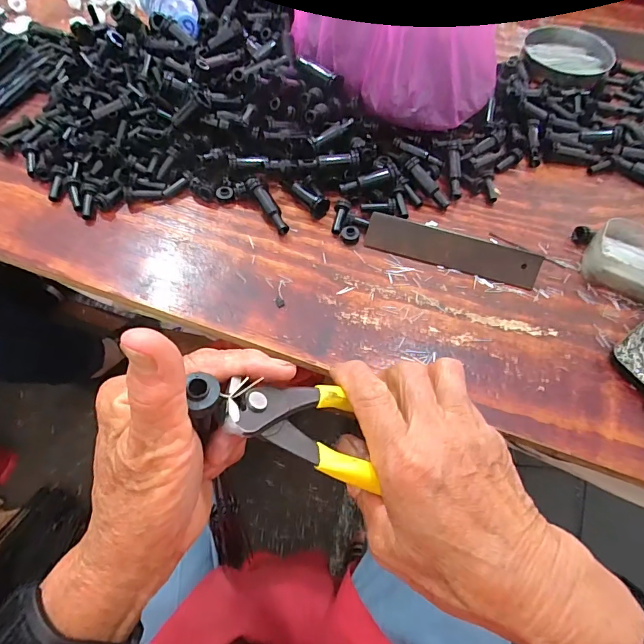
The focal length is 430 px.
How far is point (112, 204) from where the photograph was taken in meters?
0.45

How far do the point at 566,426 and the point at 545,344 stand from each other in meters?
0.08

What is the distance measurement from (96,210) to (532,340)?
0.45 m

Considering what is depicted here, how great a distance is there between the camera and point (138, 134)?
481 millimetres

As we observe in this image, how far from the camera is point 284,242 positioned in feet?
1.47

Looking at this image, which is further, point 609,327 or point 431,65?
point 431,65

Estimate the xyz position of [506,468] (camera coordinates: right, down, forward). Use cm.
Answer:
(9.4, 7.4, 21.9)

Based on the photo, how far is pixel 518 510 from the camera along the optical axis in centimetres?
20.8

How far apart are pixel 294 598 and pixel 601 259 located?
19.92 inches

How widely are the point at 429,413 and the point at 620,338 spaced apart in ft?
0.95

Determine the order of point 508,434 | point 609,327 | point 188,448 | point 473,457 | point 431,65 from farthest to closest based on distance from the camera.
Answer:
point 431,65 > point 609,327 > point 508,434 > point 473,457 > point 188,448

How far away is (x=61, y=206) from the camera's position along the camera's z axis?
45.6cm

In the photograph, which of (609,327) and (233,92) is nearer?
(609,327)

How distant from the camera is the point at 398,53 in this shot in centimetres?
44.3

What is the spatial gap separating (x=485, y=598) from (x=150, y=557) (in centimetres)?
14.9

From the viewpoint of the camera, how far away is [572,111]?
1.854 feet

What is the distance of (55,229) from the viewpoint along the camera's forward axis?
43.9 cm

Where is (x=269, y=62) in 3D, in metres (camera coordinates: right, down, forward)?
(-0.061, -0.302, 0.503)

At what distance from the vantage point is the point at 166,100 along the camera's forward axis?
0.49 meters

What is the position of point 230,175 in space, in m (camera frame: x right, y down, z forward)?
(-0.100, -0.161, 0.478)

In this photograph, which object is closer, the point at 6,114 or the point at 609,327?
the point at 609,327

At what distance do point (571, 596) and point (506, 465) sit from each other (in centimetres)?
5.8

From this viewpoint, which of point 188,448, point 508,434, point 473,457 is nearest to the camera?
point 188,448
